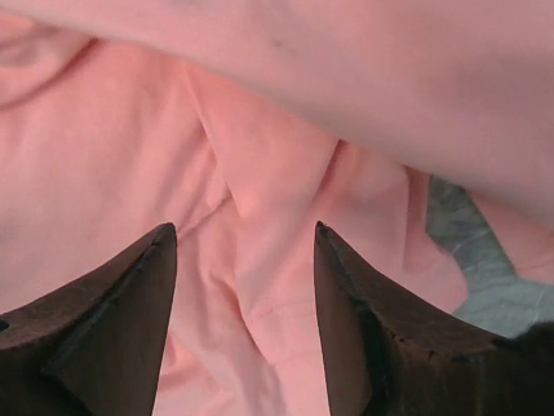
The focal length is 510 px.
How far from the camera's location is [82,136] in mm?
231

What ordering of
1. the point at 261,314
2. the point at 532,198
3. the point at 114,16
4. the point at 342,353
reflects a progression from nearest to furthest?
the point at 342,353, the point at 114,16, the point at 532,198, the point at 261,314

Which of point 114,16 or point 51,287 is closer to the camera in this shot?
point 114,16

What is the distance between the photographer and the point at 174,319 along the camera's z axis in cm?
24.7

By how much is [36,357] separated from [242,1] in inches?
5.75

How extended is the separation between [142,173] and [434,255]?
135 mm

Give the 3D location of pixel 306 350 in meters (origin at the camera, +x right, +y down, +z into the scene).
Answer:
(0.015, 0.072, 0.261)

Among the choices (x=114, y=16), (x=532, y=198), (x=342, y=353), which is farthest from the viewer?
(x=532, y=198)

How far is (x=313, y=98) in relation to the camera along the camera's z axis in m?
0.187

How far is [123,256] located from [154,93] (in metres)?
0.128

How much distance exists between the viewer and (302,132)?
0.710 ft

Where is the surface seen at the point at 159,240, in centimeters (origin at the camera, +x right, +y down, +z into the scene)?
(-3.0, 0.8, 12.9)

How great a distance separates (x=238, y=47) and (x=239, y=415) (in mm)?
192

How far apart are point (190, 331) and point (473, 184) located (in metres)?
0.149

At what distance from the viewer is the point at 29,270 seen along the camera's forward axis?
0.237m

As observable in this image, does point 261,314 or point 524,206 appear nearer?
point 524,206

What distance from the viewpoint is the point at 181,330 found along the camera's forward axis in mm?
250

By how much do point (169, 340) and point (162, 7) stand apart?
166mm

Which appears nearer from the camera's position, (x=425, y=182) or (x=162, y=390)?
(x=425, y=182)

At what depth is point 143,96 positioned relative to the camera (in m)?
0.227

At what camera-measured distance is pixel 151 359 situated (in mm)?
120

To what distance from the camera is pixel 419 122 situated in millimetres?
200

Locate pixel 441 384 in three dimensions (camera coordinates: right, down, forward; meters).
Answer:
(0.015, 0.016, 0.048)
